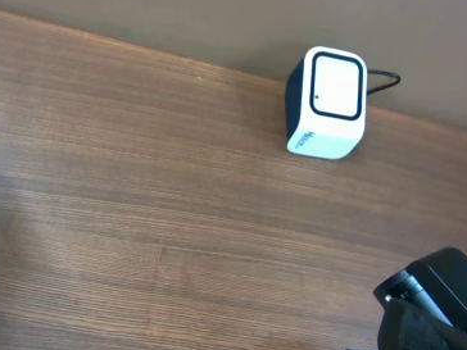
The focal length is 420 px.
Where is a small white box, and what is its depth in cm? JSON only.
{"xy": [327, 80], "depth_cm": 52.0}
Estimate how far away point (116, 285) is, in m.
0.435
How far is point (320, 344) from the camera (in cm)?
45.4
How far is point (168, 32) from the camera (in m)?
0.573
